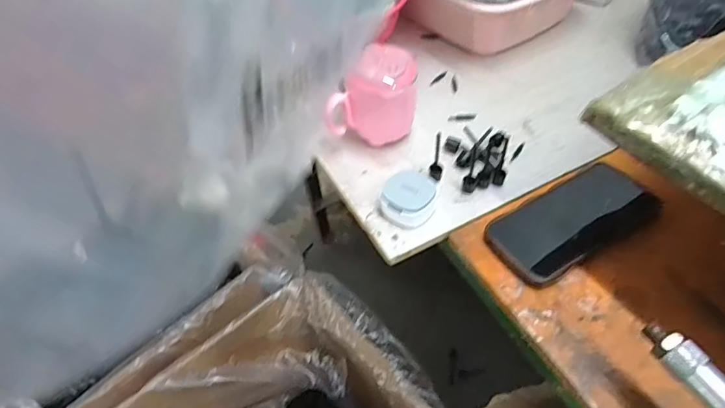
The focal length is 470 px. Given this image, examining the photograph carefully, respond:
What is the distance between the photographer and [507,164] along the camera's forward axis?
0.52 m

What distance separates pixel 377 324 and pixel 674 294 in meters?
0.38

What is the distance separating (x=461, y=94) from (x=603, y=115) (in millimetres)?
270

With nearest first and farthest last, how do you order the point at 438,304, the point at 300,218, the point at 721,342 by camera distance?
the point at 721,342 → the point at 438,304 → the point at 300,218

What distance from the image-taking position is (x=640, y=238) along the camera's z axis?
1.491 feet

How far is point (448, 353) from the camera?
1103 millimetres

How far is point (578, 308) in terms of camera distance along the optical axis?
0.40 m

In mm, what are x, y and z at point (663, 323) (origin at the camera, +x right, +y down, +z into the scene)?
(262, 104, 405)

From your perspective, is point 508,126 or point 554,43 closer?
point 508,126

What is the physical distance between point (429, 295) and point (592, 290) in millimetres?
757

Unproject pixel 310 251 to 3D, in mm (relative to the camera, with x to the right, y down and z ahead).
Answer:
(-151, 138, 1345)

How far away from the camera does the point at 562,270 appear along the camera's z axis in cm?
41.9

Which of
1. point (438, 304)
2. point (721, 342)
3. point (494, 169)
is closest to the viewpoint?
point (721, 342)

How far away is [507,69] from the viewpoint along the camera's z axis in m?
0.65

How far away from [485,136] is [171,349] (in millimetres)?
547

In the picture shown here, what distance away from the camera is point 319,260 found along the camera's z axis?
131.7cm

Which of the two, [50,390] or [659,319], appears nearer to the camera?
[659,319]

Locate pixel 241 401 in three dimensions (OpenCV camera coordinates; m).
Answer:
(-0.209, 0.342, 0.808)

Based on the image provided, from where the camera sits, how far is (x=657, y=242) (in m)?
0.45

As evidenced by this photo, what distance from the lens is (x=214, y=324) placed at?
29.16 inches

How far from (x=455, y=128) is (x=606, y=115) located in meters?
0.23

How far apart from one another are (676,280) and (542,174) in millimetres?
160
